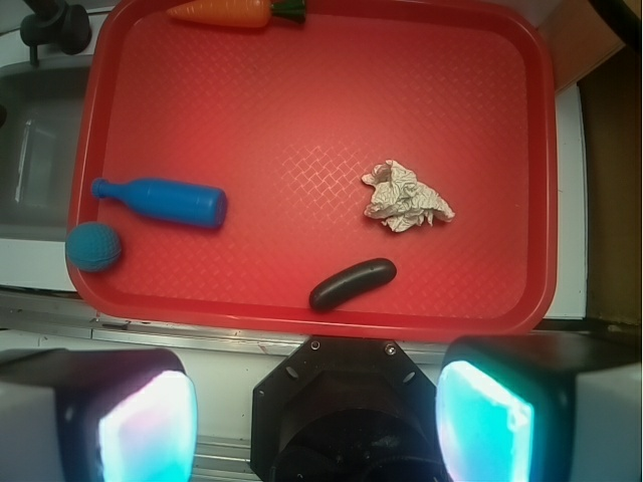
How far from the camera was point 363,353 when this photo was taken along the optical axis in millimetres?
261

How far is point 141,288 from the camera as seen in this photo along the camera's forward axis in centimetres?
28.4

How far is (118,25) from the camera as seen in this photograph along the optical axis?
291 mm

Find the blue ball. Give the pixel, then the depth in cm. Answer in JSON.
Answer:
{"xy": [93, 246], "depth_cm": 25.5}

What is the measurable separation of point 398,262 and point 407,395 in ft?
0.343

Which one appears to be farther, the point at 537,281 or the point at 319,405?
the point at 537,281

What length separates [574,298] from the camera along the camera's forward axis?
277mm

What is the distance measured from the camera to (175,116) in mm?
292

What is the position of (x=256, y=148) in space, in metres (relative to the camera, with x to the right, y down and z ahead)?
(-0.043, -0.086, 0.289)

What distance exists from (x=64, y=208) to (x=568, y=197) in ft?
1.503

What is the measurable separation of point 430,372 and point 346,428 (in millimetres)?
116

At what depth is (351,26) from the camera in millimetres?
295

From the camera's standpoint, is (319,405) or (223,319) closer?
(319,405)

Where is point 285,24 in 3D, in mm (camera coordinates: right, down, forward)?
(-18, -204, 295)

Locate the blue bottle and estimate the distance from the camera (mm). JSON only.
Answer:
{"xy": [163, 201], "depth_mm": 256}

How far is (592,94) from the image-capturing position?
0.274 metres

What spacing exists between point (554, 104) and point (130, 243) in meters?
0.396

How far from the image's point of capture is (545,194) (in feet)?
0.893

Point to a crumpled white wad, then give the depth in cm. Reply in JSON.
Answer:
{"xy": [407, 197], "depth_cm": 26.6}

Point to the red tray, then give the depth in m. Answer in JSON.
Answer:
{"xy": [302, 312], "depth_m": 0.274}

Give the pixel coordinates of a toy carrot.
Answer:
(238, 11)
